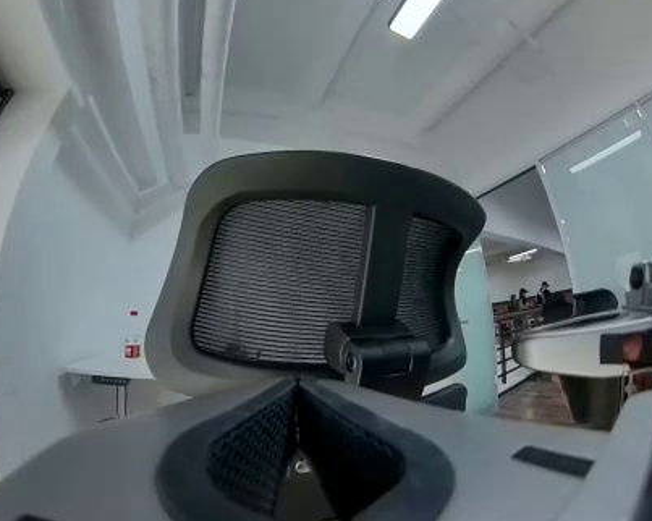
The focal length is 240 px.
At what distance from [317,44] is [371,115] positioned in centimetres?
109.2

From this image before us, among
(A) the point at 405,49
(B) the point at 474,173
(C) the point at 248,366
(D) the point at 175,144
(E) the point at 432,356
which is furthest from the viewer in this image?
(B) the point at 474,173

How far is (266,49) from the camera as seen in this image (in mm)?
1646

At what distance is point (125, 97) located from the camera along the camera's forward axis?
2.432ft

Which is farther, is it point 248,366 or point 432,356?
point 432,356

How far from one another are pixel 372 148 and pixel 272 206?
2.65 m

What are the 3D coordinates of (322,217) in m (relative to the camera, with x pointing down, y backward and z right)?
(-0.030, -0.171, -0.002)

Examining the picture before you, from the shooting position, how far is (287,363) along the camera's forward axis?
17.4cm

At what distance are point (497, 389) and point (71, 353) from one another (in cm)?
339.5

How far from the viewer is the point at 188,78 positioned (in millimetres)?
1634

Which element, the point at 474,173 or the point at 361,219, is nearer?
the point at 361,219

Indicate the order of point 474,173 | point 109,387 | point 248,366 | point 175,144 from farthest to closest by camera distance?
point 474,173, point 175,144, point 109,387, point 248,366

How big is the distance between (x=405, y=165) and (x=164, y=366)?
22.4cm

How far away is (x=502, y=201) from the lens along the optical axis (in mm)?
2999

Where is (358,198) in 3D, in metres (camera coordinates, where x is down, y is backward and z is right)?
(-0.042, -0.162, 0.022)

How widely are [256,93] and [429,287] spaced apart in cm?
257.6

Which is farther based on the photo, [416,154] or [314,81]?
[416,154]

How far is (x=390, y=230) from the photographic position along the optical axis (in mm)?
173

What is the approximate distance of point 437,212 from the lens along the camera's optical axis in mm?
188

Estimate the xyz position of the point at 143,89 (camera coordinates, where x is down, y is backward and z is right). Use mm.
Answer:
(-740, -733, -748)

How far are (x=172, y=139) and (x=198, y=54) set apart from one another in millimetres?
1136

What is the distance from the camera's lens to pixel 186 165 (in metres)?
1.28

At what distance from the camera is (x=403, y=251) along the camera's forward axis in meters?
0.18
